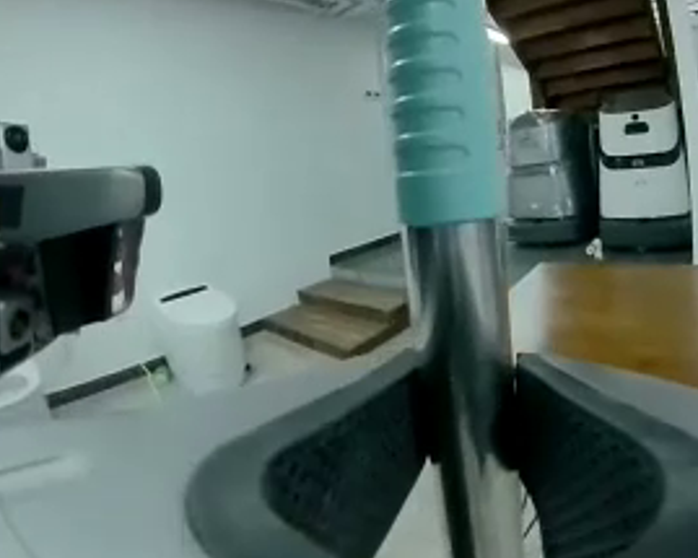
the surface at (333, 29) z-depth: 315 cm.
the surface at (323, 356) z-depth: 259 cm.
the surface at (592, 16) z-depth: 209 cm.
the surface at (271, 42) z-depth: 280 cm.
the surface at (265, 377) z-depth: 244 cm.
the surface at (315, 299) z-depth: 313 cm.
